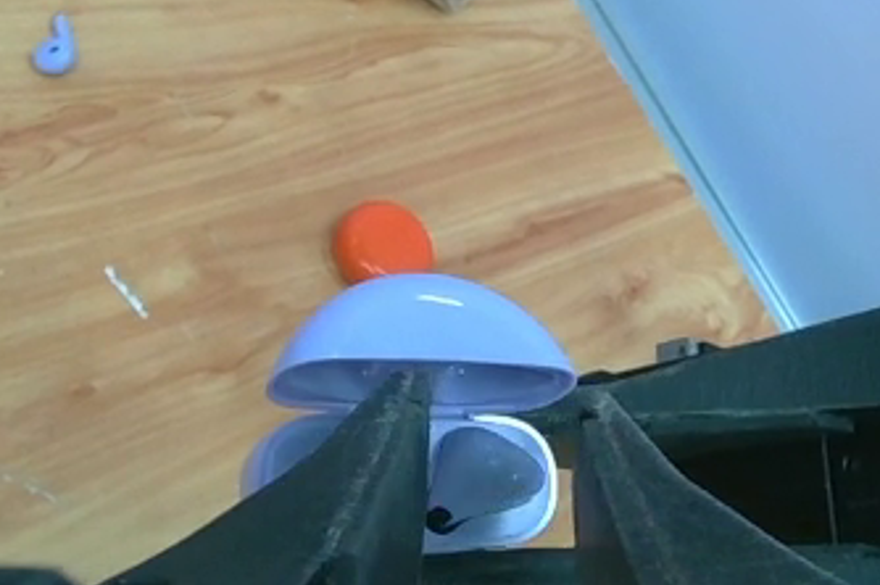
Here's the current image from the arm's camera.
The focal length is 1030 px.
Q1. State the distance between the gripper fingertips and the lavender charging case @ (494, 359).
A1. 0.3 in

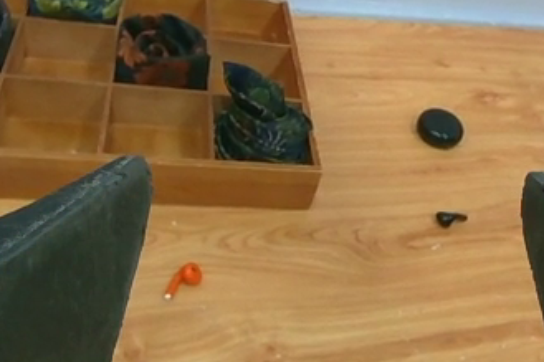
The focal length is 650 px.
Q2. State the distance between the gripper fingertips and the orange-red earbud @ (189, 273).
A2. 14.0 in

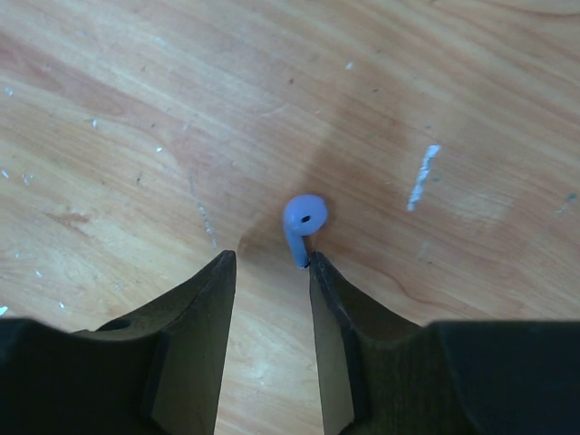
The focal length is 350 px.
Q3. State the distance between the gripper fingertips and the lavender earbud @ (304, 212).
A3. 1.1 in

